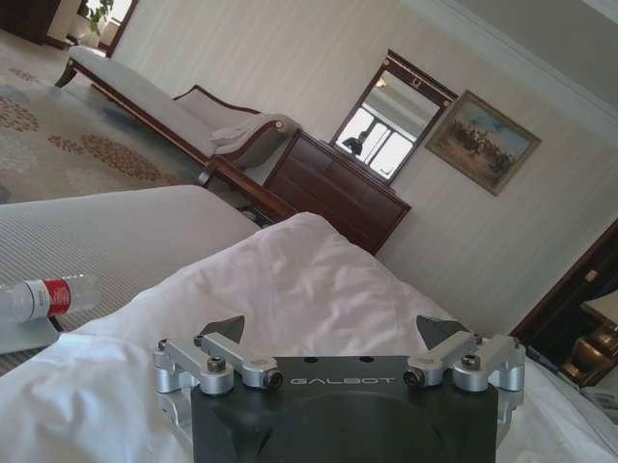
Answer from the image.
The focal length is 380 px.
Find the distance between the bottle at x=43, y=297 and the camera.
around 59 centimetres
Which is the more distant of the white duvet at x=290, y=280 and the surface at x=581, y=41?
the surface at x=581, y=41
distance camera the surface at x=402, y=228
around 365 centimetres
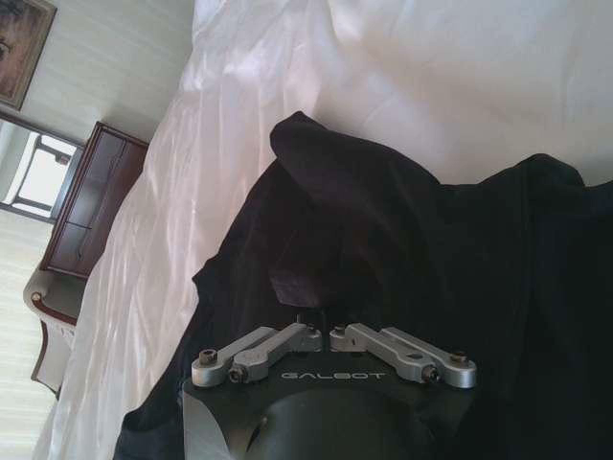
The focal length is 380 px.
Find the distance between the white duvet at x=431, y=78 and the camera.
around 22 centimetres
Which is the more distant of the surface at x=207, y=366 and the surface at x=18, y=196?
the surface at x=18, y=196
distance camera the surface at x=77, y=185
around 265 centimetres
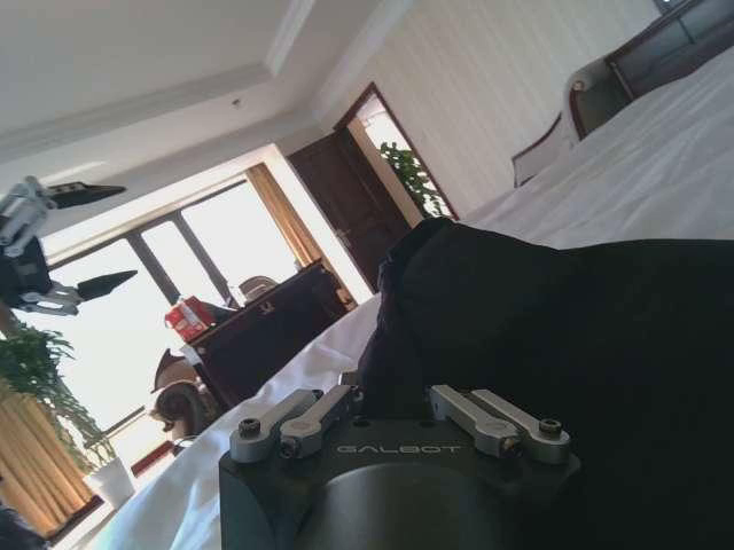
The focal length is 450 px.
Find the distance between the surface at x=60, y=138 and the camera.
around 313 centimetres
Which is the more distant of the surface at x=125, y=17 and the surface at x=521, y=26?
the surface at x=521, y=26
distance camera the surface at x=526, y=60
around 347 centimetres
